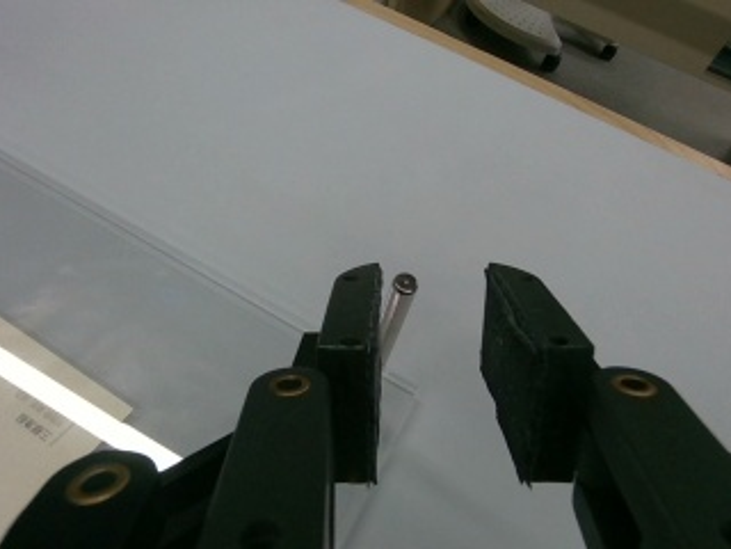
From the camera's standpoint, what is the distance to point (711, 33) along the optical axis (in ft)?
3.41

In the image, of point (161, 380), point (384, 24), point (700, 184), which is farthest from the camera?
point (384, 24)

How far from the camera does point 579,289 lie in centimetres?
21.6

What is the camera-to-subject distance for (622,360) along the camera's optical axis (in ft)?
0.64

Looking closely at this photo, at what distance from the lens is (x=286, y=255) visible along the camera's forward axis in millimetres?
198

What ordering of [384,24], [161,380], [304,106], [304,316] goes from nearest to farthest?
[161,380], [304,316], [304,106], [384,24]

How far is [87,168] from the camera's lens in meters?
0.21

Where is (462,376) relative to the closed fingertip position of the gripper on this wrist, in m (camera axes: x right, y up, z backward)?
(0.020, -0.030, -0.065)

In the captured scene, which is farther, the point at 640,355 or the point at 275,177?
the point at 275,177

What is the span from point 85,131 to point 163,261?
82 mm

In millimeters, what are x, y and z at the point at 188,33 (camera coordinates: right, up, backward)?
(-99, 136, -284)

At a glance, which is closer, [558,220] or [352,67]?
[558,220]

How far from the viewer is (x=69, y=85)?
238mm

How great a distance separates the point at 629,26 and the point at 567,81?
0.51 m

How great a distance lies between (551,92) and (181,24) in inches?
9.99

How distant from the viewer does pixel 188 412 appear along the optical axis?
0.15 m

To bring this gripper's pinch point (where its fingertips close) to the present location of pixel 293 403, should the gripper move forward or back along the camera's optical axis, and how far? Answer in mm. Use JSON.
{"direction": "back", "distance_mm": 45}

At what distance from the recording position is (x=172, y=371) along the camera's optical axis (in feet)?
0.52

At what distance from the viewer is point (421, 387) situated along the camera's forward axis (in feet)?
0.56

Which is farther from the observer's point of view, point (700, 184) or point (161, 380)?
point (700, 184)

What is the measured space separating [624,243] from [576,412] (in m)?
0.20

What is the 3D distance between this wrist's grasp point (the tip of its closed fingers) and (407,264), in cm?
9.5

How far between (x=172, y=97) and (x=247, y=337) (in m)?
0.14

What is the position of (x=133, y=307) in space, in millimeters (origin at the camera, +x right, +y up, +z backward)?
(-78, -11, -171)

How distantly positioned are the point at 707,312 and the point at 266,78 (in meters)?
0.25

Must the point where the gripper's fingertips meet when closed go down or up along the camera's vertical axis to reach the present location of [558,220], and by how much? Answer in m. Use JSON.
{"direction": "up", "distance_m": 0.033}

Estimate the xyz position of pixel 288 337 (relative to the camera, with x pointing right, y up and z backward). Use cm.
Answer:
(-2.6, -2.2, -17.5)
